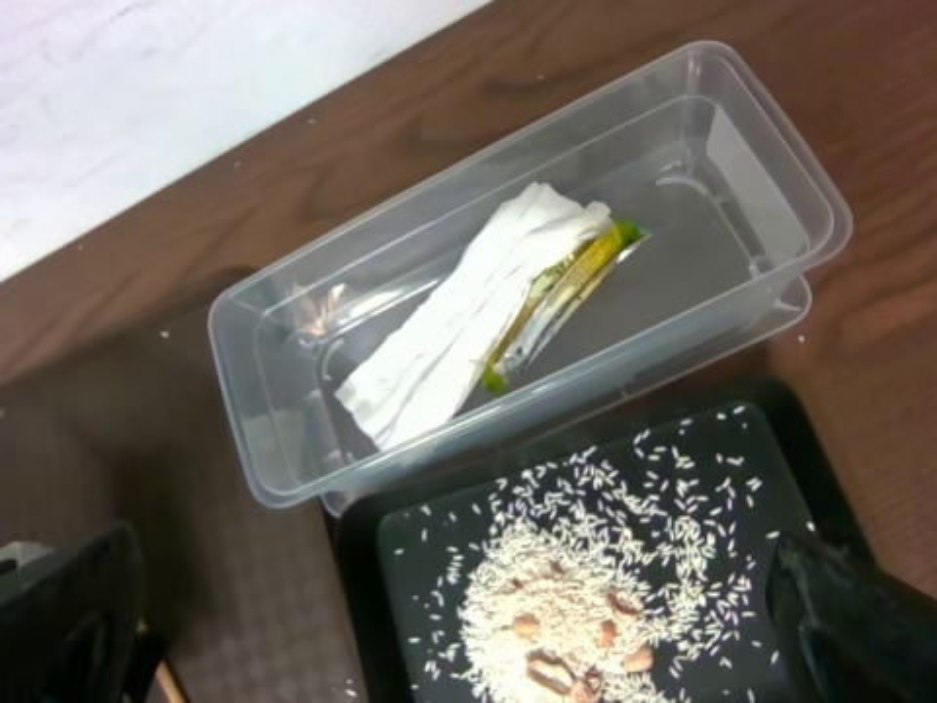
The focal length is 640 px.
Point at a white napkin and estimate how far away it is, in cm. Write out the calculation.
Location: (403, 391)
Edge pixels: (367, 434), (573, 202)
Size in pixels = √((573 - 367)² + (434 - 202)²) = 310 px
Real size ≈ 19.6 cm
Distance from the camera = focal length · real size / size in pixels = 640 · 19.6 / 310 = 40.5 cm
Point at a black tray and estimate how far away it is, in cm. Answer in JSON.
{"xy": [768, 436], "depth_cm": 35.6}
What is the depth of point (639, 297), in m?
0.39
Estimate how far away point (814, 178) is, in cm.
28.2
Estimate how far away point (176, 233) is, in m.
0.53
